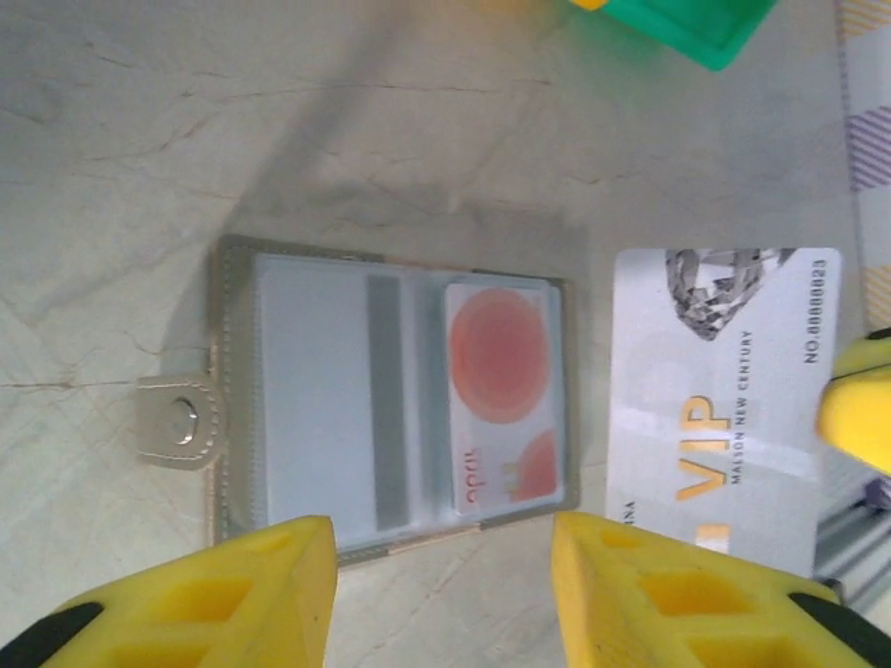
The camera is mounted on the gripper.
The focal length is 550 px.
With respect to the reddish-pink credit card at 504,397, is the grey card holder at 313,397 on the right or the left as seen in the photo?
=> Left.
What horizontal direction in the frame should the whitish-grey credit card at 717,405 be shifted so that it lines up with the gripper?
=> Left.
Would you say the whitish-grey credit card at 717,405 is closer to the viewer than the reddish-pink credit card at 504,397, or farther from the viewer?
=> Closer.
